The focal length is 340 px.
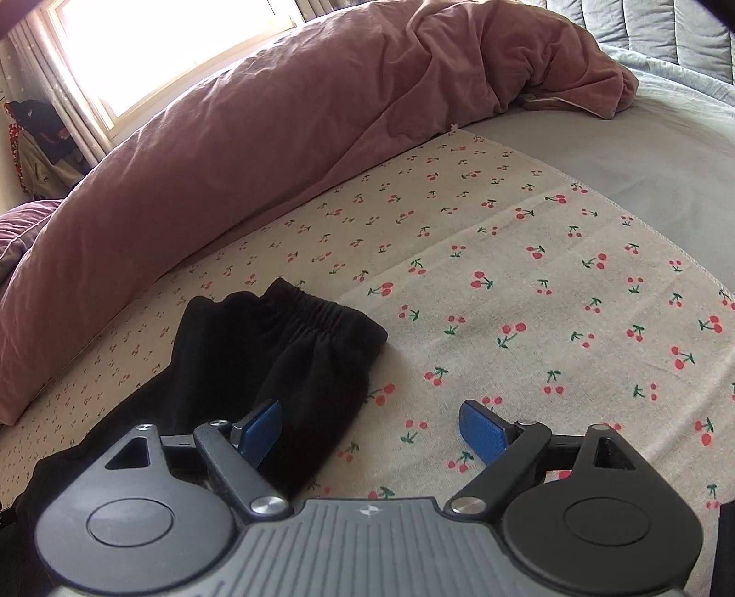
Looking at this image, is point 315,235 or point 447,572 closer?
point 447,572

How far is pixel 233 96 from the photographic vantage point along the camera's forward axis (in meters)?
0.29

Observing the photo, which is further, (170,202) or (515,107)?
(515,107)

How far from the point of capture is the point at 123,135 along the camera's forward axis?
152.6 cm

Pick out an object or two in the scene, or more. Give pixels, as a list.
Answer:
- gathered elastic waistband (331, 316)

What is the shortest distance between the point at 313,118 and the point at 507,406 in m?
0.34

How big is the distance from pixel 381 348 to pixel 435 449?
0.06 metres

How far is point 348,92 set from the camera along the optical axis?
1.049ft

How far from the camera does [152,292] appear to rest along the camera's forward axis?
13.96 inches

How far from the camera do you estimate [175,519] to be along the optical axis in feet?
0.15

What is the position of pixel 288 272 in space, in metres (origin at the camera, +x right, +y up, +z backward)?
(-0.070, 0.041, -0.271)

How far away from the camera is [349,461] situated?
0.14m

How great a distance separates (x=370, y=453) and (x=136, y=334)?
30.9 cm

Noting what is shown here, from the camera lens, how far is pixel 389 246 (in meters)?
0.25

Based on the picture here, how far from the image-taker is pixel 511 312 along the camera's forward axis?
0.17m

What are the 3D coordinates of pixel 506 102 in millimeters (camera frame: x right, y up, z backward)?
(174, 292, -360)

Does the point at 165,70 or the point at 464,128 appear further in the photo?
the point at 165,70

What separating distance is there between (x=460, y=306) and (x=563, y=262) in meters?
0.07
